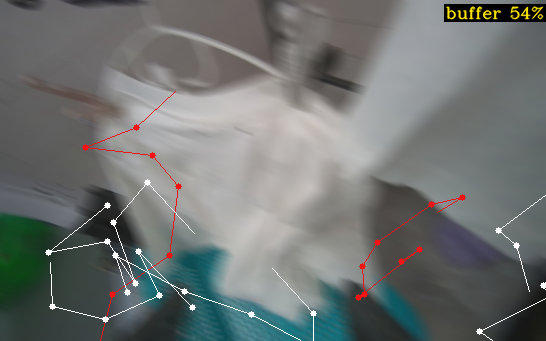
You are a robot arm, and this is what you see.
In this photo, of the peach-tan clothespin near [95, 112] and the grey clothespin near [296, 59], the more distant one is the peach-tan clothespin.
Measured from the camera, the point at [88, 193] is 385 mm away.
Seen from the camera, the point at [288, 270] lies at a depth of 233 mm.
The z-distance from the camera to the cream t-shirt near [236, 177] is 226 mm.
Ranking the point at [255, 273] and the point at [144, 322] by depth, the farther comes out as the point at [255, 273].
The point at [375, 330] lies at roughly 67 mm from the camera.
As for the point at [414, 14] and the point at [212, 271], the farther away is the point at [212, 271].
